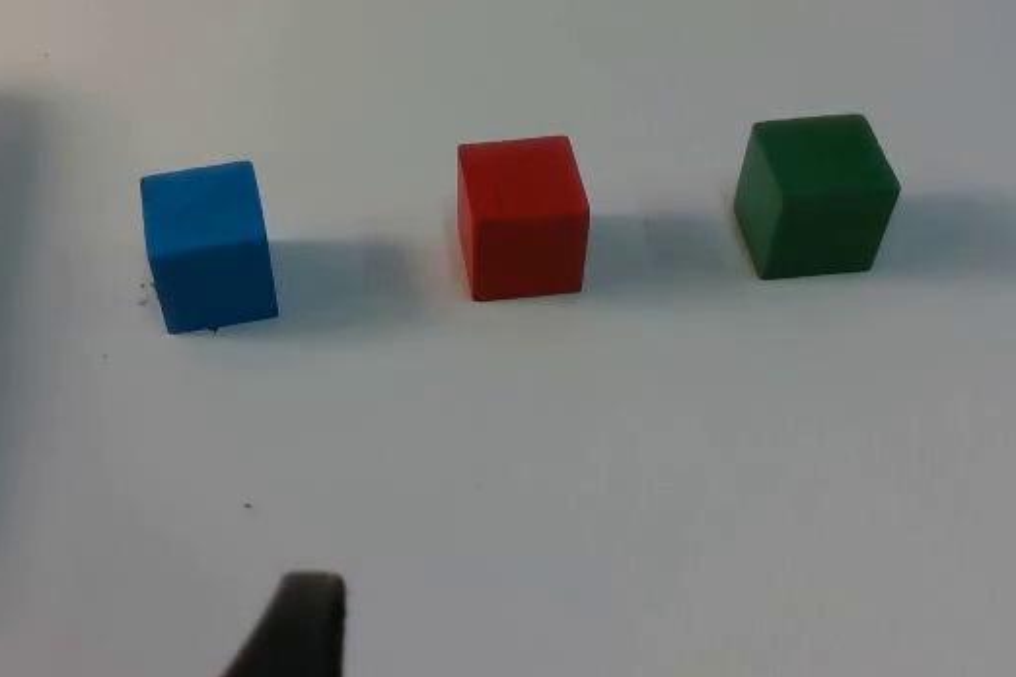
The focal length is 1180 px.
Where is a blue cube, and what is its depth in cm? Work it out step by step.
Pixel: (209, 246)
Edge pixels: (194, 167), (220, 327)
Apparent size = sqrt((220 - 194)^2 + (327 - 167)^2) = 162 px
Actual size ≈ 7.0 cm
Distance = focal length * actual size / apparent size = 1180 * 7.0 / 162 = 51.0 cm
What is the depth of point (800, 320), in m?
0.51
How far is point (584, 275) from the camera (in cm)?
53.6
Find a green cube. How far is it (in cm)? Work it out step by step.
Pixel: (818, 195)
Edge pixels: (735, 203), (900, 189)
Apparent size = sqrt((900 - 735)^2 + (203 - 189)^2) = 166 px
Actual size ≈ 7.4 cm
Distance = focal length * actual size / apparent size = 1180 * 7.4 / 166 = 52.6 cm
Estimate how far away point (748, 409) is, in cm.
48.4
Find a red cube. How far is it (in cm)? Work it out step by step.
Pixel: (522, 214)
Edge pixels: (516, 141), (530, 296)
Apparent size = sqrt((530 - 516)^2 + (296 - 141)^2) = 156 px
Actual size ≈ 6.8 cm
Distance = focal length * actual size / apparent size = 1180 * 6.8 / 156 = 51.4 cm
